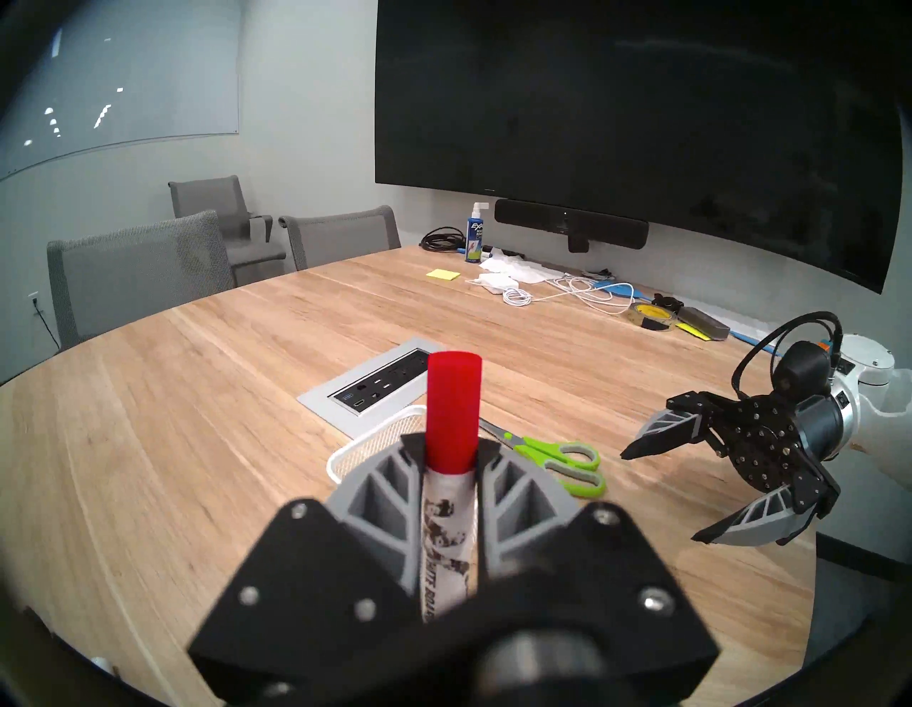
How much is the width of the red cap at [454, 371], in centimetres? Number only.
1.6
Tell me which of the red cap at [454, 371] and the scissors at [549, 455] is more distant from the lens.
scissors
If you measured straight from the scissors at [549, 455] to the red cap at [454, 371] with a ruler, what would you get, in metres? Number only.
0.319
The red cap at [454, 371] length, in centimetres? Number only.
3.8
